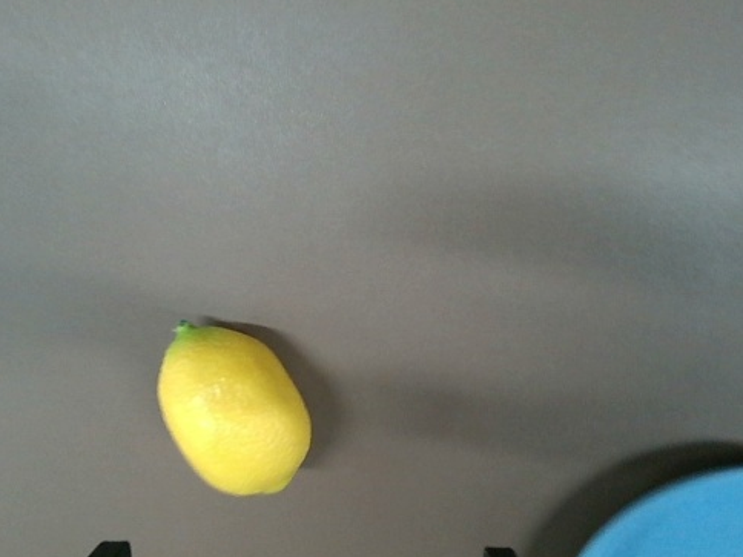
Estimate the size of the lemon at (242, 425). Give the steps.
Physical span ~ 9.1 cm
Edge pixels: (180, 325), (281, 488)
Apparent span = sqrt((281 - 180)**2 + (488 - 325)**2) = 192 px
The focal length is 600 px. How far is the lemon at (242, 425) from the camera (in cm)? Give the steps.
Distance from the camera = focal length * physical span / apparent span = 600 * 9.1 / 192 = 28.4 cm
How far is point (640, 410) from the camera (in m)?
0.304
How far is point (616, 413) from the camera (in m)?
0.306
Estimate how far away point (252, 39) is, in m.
0.268
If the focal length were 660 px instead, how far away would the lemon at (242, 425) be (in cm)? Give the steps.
Distance from the camera = focal length * physical span / apparent span = 660 * 9.1 / 192 = 31.3 cm
